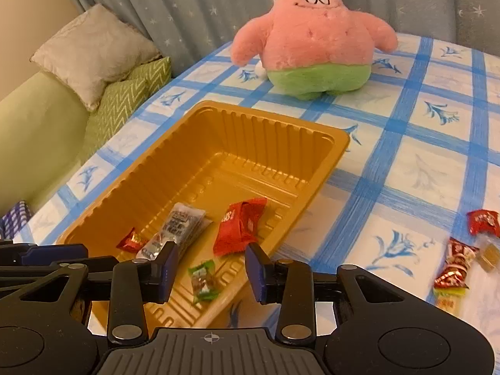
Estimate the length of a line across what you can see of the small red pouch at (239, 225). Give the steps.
True size ≈ 3.6 cm
Edge pixels: (221, 221), (256, 230)
Apparent size = √((256 − 221)² + (230 − 221)²) = 36 px
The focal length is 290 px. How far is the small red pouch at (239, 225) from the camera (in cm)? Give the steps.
Depth = focal length × true size ÷ apparent size = 290 × 3.6 ÷ 36 = 29.0 cm
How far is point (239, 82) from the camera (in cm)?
51.0
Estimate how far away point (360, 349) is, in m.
0.048
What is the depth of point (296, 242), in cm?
26.4
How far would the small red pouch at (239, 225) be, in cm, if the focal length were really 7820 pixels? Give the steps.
Depth = focal length × true size ÷ apparent size = 7820 × 3.6 ÷ 36 = 782.0 cm
